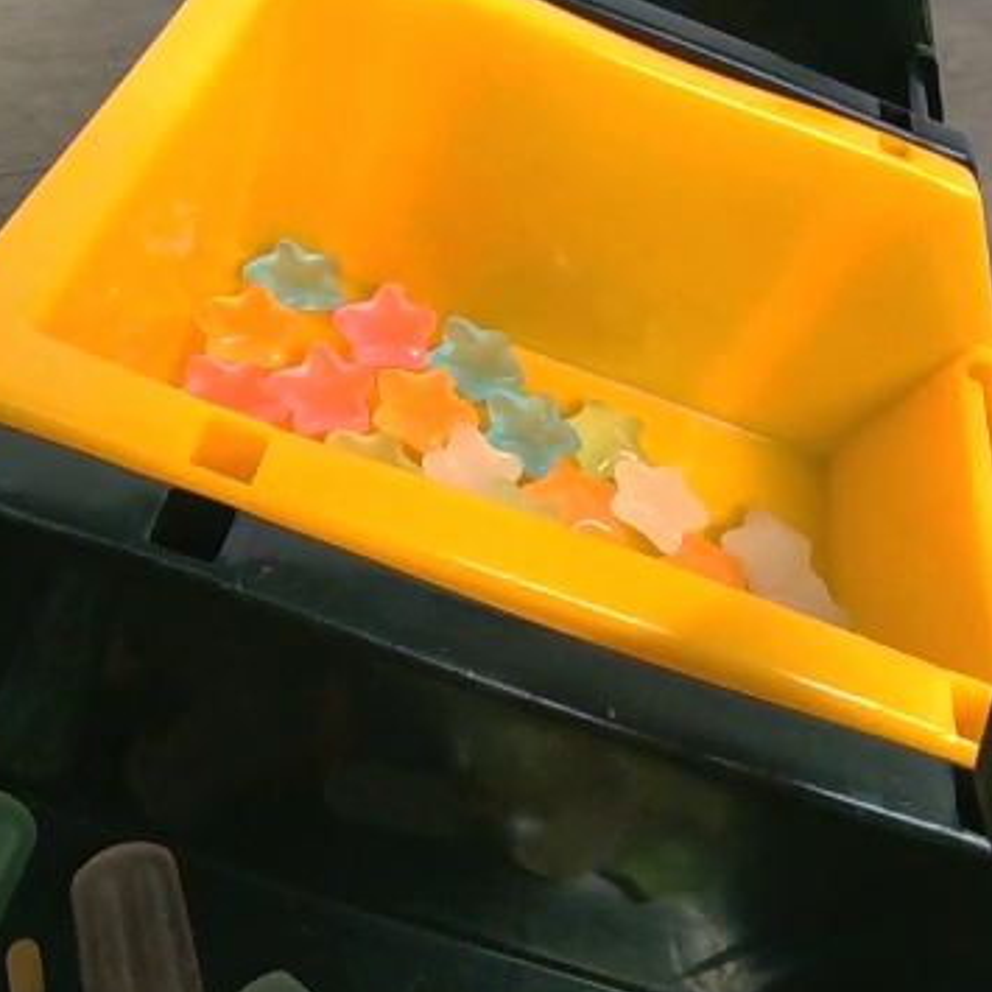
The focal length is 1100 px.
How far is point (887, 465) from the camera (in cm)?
22.5
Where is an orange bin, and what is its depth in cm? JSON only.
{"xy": [727, 261], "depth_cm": 22.5}
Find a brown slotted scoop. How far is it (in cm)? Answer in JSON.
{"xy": [132, 926], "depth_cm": 14.6}
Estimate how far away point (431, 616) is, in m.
0.112
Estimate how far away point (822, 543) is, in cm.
23.3
